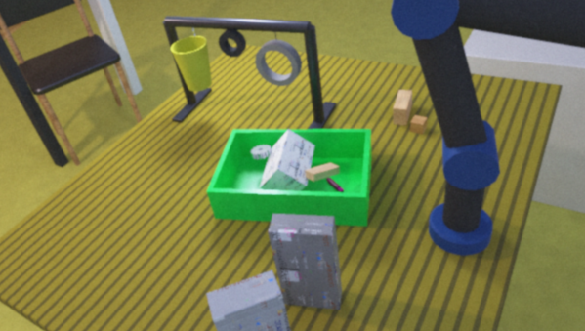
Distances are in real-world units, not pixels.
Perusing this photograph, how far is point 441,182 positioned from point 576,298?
0.894 m

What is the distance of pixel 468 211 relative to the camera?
78.5 cm

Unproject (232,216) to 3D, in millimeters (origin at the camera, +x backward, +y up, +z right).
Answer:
(-946, -101, -119)

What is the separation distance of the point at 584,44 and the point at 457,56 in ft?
0.491

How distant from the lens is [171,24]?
3.692ft

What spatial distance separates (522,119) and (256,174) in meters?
0.592

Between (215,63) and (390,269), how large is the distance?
91.2cm

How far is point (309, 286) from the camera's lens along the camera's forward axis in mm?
748

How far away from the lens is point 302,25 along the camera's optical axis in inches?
39.11

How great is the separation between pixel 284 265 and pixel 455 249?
0.974 feet

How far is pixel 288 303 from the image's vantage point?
31.03 inches

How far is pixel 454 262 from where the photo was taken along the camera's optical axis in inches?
32.29

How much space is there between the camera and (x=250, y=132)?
104.4 centimetres

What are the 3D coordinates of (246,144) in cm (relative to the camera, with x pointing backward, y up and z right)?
(-107.0, 4.6, -10.4)

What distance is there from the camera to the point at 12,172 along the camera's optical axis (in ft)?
7.908

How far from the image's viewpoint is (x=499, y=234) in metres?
0.853

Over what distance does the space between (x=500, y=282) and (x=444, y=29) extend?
0.422 m

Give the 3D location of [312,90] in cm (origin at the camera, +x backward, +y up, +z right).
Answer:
(-109.0, 17.1, 4.3)
